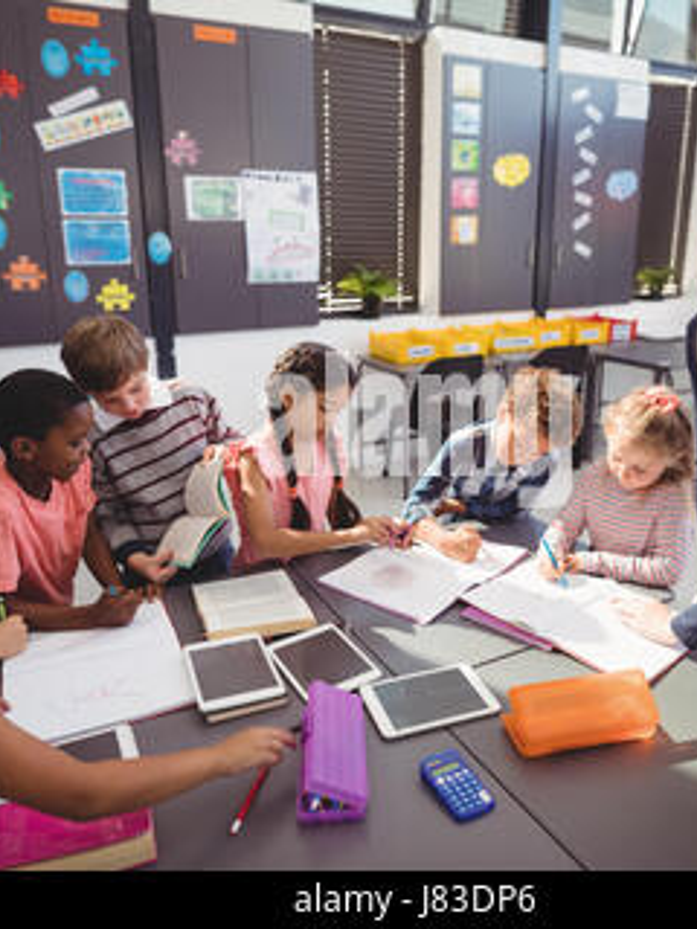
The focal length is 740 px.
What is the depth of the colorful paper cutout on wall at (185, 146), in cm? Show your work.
Edges: (183, 129), (183, 168)
Real size ≈ 18.7 cm
Size in the image = 168 - 129 = 39 px
Depth = focal length × real size / size in the image = 740 × 18.7 / 39 = 354.8 cm
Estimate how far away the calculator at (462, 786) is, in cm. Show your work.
Edges: (432, 754), (480, 818)
Real size ≈ 10.4 cm
Size in the image = √((480 - 432)² + (818 - 754)²) = 80 px
Depth = focal length × real size / size in the image = 740 × 10.4 / 80 = 96.2 cm
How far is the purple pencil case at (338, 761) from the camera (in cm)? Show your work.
Edges: (339, 687), (332, 823)
Real size ≈ 17.8 cm
Size in the image = √((339 - 332)² + (823 - 687)²) = 136 px
Depth = focal length × real size / size in the image = 740 × 17.8 / 136 = 96.9 cm
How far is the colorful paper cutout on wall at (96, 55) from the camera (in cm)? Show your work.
Edges: (75, 59), (117, 59)
Real size ≈ 18.7 cm
Size in the image = 117 - 75 = 42 px
Depth = focal length × real size / size in the image = 740 × 18.7 / 42 = 329.5 cm
